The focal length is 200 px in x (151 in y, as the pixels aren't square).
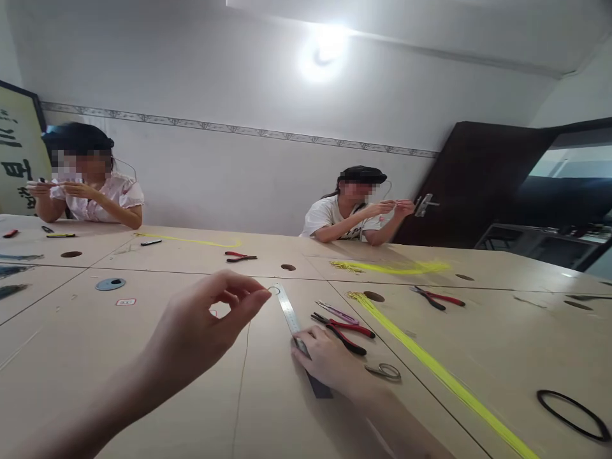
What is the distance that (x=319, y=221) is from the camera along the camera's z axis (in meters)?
1.202

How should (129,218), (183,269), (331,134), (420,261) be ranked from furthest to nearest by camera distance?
(331,134)
(420,261)
(129,218)
(183,269)

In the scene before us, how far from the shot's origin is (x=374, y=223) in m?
1.371

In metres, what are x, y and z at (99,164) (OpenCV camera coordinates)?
(-0.853, -0.368, 0.638)

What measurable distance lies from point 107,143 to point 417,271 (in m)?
1.462

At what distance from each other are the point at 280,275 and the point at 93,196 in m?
0.787

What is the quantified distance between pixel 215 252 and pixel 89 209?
0.730 metres

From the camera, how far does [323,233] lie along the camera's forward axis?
1149mm

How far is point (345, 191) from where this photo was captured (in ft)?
3.875

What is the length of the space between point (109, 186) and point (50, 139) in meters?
0.285

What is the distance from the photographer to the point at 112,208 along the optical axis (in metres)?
0.648

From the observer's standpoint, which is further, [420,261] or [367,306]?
[420,261]

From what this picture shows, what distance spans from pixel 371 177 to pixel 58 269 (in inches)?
54.03

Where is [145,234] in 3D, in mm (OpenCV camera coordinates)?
(-714, 33, 747)

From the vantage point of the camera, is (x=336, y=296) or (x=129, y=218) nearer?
(x=336, y=296)

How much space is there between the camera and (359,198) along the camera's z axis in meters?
1.228

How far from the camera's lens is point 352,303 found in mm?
587

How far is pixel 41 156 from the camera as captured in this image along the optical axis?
43.14 inches

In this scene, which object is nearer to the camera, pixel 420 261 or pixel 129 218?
pixel 129 218

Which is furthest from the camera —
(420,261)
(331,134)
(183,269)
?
(331,134)

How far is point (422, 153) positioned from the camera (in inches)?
93.49

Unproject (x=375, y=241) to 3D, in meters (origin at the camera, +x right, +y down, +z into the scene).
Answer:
(0.333, 0.088, 1.202)

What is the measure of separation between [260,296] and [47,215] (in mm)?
1174
